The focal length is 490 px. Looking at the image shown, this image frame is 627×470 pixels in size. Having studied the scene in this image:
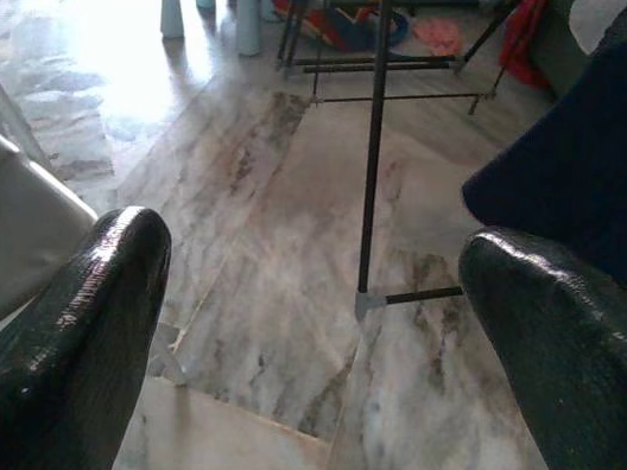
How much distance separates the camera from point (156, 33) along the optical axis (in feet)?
4.705

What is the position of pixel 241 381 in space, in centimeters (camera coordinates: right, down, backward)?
(-12.1, 24.5, -81.3)

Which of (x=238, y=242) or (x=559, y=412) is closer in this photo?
(x=559, y=412)

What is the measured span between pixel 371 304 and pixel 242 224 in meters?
0.316

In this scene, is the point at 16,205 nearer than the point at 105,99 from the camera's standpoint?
Yes

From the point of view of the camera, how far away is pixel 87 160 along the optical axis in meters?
1.081

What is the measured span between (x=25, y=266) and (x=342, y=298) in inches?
23.42

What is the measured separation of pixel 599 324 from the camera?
68 mm

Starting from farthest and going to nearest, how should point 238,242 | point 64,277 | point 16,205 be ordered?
point 238,242, point 16,205, point 64,277

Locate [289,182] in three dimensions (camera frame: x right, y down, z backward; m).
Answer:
(-0.057, -0.123, -1.109)

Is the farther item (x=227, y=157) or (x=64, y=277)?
(x=227, y=157)

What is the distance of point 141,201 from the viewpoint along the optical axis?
102.3 cm

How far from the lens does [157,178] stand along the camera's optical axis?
1.070 m

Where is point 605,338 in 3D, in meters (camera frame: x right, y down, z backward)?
(0.039, 0.014, -0.066)

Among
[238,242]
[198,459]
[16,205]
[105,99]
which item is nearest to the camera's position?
[16,205]

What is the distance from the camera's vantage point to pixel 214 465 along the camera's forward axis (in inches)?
28.71

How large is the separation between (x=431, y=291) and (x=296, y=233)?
0.977 ft

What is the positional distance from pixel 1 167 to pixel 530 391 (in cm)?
60.8

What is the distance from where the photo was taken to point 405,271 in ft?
3.281

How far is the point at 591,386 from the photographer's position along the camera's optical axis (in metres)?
0.067

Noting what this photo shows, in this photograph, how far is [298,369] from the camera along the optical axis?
0.839 m

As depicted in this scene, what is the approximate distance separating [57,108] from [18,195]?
2.612ft

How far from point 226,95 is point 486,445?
1.004 metres
